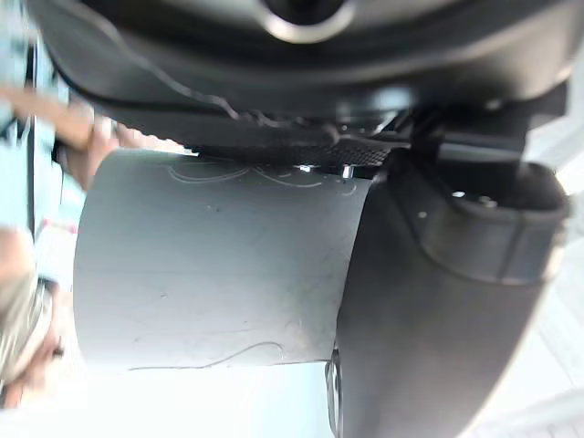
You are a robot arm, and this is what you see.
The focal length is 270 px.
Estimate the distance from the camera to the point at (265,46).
1.6in
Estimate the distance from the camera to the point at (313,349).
3.2in
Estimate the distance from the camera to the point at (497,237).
1.6in
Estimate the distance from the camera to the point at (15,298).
40.4in
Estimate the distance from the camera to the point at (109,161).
3.3in
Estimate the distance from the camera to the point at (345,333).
3.0in
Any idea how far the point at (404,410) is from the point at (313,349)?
1.1in
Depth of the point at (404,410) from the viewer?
2.5in
